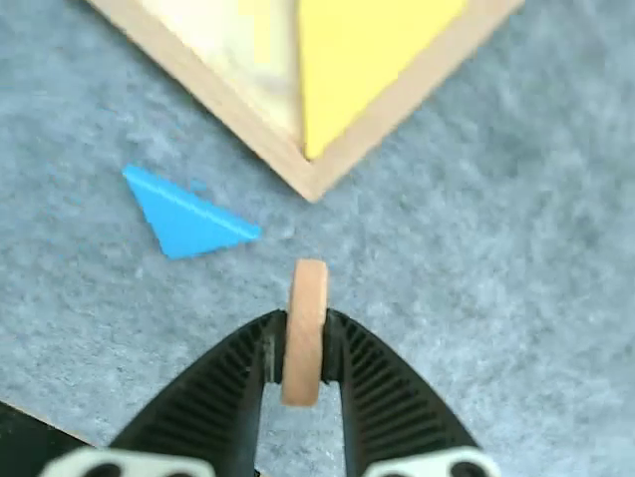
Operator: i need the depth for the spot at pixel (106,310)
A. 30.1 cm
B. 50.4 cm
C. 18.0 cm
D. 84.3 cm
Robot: C. 18.0 cm
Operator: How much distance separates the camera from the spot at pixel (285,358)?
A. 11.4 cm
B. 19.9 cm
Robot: A. 11.4 cm
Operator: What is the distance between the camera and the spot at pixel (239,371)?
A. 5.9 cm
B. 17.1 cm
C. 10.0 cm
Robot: C. 10.0 cm
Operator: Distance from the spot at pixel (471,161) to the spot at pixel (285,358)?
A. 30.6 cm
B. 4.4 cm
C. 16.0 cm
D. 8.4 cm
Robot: D. 8.4 cm
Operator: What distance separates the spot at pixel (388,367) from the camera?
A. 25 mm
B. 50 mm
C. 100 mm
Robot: C. 100 mm
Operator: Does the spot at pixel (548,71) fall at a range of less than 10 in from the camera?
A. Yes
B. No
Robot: A. Yes
